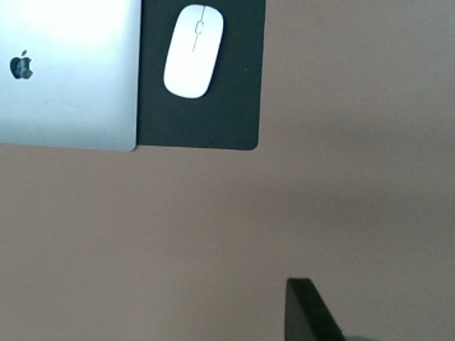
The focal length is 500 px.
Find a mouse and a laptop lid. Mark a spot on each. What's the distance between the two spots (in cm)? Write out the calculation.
Mouse: at (199, 24), depth ≈ 60.3 cm
Laptop lid: at (21, 60), depth ≈ 62.7 cm
Difference in the image plane ≈ 22.9 cm
Depth difference = 62.7 − 60.3 = 2.4 cm
Distance = √(difference in the image plane² + depth difference²) = √(22.9² + 2.4²) = 23.0 cm
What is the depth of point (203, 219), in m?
0.642
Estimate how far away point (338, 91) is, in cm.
60.8
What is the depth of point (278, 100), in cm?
61.5
